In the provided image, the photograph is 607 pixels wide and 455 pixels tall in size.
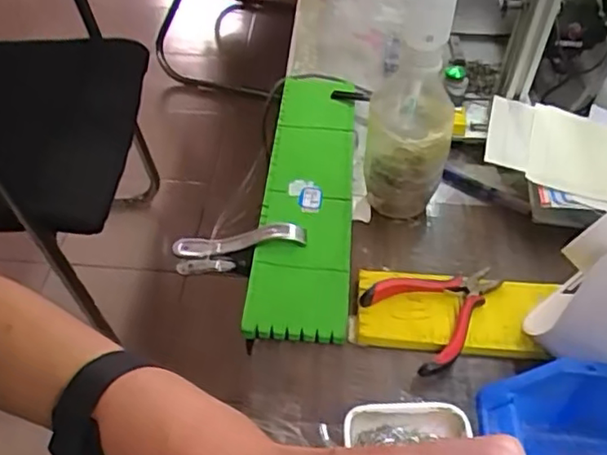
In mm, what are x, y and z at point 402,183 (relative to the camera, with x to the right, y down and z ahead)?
(88, -39, 549)

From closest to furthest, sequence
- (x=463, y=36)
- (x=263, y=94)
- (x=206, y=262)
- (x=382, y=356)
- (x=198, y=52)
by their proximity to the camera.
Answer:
(x=382, y=356) → (x=206, y=262) → (x=463, y=36) → (x=263, y=94) → (x=198, y=52)

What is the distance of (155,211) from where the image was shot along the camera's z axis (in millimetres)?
1707

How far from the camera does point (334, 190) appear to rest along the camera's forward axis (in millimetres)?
593

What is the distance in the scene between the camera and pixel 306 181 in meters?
0.604

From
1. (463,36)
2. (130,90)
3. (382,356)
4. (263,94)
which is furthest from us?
(263,94)

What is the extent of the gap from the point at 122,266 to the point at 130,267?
0.022 meters

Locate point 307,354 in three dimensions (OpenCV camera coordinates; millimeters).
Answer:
(3, 97, 475)

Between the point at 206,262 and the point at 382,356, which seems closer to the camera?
the point at 382,356

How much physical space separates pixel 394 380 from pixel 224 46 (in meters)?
2.419

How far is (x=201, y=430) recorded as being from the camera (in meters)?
0.292

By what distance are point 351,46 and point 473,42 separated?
16.8 centimetres

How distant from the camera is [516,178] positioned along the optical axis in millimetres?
622

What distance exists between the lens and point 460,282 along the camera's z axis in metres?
0.502

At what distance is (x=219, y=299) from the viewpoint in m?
1.451

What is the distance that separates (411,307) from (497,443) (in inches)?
10.99

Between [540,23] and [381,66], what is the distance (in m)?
0.321

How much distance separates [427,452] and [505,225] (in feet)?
1.290

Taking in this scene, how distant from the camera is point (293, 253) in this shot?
1.763 feet

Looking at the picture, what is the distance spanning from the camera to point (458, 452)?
0.225m

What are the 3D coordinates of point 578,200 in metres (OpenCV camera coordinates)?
(0.243, -0.024, 0.545)

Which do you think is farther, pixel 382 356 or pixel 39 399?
pixel 382 356
